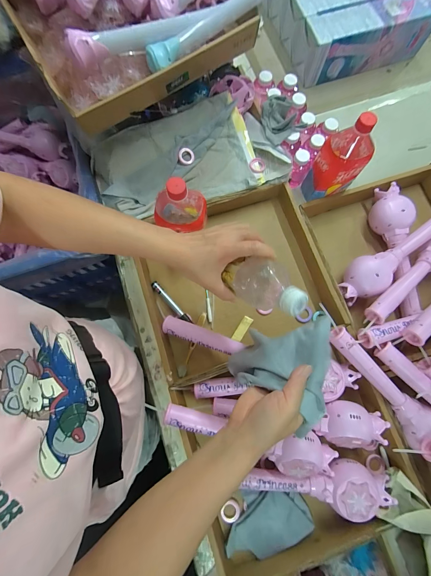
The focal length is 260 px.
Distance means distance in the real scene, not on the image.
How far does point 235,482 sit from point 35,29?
0.840m

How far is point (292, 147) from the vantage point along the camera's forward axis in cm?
60.9

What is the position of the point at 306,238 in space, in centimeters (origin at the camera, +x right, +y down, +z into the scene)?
(19.6, -10.7, 56.3)

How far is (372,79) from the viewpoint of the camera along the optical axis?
2.360 ft

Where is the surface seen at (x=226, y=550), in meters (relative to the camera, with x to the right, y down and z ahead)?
(0.019, 0.458, 0.456)

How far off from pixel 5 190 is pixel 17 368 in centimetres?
19.4

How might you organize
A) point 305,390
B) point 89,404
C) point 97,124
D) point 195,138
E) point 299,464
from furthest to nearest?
point 195,138 > point 97,124 > point 299,464 > point 305,390 > point 89,404

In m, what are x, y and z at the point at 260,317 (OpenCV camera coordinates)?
(0.099, 0.065, 0.576)

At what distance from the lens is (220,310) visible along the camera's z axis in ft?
1.902

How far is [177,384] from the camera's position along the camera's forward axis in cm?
49.2

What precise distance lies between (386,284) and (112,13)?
730mm

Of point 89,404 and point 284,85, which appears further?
point 284,85

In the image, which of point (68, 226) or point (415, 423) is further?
point (415, 423)

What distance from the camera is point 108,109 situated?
0.471 m

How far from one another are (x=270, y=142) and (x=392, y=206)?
303 millimetres

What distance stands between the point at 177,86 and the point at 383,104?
1.851 feet

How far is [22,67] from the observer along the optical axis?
696 mm

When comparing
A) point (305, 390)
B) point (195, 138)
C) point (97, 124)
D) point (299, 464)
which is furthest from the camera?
point (195, 138)

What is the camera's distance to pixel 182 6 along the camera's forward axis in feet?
1.583

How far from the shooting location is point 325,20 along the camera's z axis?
62.6 cm

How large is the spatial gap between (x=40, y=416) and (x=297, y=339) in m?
0.294

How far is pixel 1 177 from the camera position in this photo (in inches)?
11.20

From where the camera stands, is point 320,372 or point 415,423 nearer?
point 320,372
